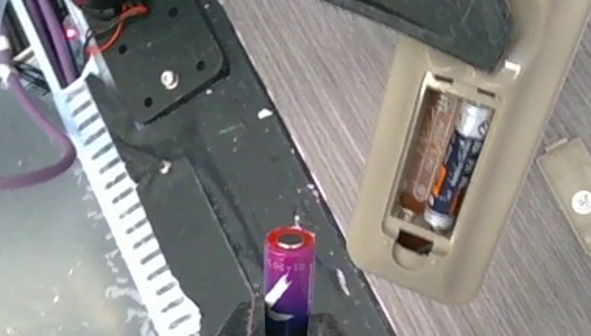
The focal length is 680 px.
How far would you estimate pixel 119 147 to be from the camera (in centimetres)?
42.9

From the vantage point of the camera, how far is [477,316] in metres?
0.346

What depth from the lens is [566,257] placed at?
1.104 ft

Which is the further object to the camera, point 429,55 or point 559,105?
point 559,105

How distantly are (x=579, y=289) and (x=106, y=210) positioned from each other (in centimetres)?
28.1

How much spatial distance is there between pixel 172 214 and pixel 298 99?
103mm

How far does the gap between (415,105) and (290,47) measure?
21.2 centimetres

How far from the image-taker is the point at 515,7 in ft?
0.595

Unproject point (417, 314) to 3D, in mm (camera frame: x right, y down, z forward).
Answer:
(65, 79, 356)

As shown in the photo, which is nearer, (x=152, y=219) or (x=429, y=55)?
(x=429, y=55)

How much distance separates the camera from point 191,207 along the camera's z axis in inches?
16.01

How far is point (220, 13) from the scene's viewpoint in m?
0.423

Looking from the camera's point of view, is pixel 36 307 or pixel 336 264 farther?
pixel 36 307

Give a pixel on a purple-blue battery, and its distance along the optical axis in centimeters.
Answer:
(286, 280), 13.3 centimeters

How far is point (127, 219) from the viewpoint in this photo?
421 mm

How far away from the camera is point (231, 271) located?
39.2cm

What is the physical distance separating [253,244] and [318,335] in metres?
0.275

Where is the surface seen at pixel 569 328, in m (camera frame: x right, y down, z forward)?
(0.138, 0.081, 0.330)

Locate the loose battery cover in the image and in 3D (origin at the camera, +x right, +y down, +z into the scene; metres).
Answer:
(583, 194), at (0.144, 0.014, 0.336)
